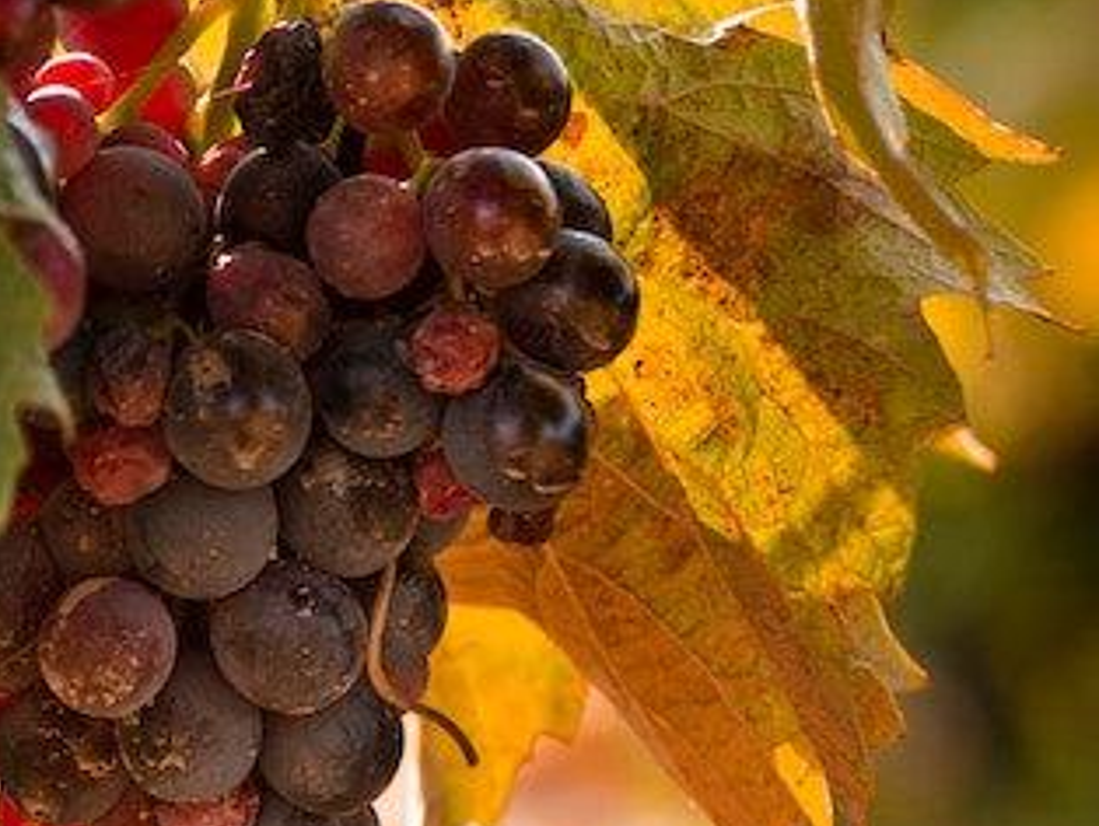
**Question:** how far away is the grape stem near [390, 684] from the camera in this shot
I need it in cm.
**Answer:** 44.3 cm.

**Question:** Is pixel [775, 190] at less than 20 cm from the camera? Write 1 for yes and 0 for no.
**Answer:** 0

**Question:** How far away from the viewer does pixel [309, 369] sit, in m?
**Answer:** 0.430 m.

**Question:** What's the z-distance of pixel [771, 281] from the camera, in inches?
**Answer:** 18.4 in.

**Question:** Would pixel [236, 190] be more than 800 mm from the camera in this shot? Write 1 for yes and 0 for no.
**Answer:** 0

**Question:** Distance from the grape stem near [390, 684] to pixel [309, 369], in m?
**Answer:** 0.032 m.

